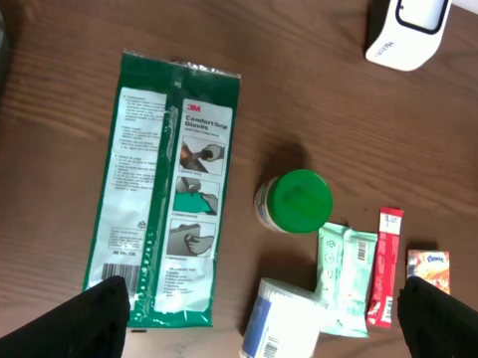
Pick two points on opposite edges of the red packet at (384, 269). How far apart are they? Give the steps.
Actual size ≈ 15.8 cm
Edge pixels: (378, 326), (391, 208)
Apparent size = √((391 − 378)² + (326 − 208)²) = 119 px
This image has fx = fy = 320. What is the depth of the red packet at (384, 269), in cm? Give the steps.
Distance from the camera = focal length × actual size / apparent size = 320 × 15.8 / 119 = 42.5 cm
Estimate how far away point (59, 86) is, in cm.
35.9
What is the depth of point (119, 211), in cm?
35.0
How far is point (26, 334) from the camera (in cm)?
6.1
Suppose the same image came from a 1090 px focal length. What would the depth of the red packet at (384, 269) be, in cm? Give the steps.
Distance from the camera = focal length × actual size / apparent size = 1090 × 15.8 / 119 = 144.7 cm
